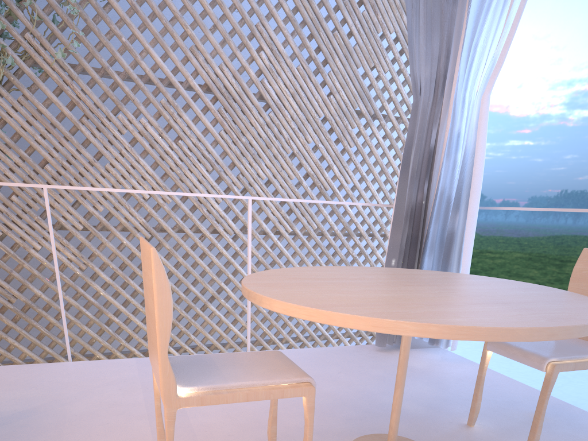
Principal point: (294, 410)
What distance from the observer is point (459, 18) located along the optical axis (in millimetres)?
1361

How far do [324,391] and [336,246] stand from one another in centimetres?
243

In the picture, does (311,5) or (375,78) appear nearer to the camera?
(311,5)

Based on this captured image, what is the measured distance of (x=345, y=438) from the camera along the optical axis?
1.04 m

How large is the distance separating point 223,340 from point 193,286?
1.53 metres

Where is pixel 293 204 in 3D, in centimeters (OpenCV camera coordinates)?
(-1, -138, 317)

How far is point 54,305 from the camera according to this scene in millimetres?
2742

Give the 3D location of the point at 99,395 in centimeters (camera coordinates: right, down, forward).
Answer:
(-49, -4, 120)

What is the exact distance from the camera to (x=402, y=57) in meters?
4.17

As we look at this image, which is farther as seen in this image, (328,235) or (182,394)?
(328,235)

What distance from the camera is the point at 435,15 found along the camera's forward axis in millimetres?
1331

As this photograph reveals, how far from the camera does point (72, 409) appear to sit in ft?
3.65

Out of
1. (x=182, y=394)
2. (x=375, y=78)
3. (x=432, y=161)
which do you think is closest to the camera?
(x=182, y=394)

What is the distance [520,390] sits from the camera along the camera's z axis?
4.55 feet

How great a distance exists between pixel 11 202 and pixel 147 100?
0.94 m

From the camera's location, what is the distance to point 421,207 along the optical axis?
1522mm

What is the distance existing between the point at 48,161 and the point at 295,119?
58.3 inches

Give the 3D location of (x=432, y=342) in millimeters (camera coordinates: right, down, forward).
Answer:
(459, -225, 1565)

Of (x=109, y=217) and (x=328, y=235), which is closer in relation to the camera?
(x=109, y=217)

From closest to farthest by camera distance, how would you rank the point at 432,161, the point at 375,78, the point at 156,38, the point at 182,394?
the point at 182,394 < the point at 432,161 < the point at 156,38 < the point at 375,78

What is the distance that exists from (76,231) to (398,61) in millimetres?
2368

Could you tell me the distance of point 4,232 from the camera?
251cm

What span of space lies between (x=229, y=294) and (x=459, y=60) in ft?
6.71
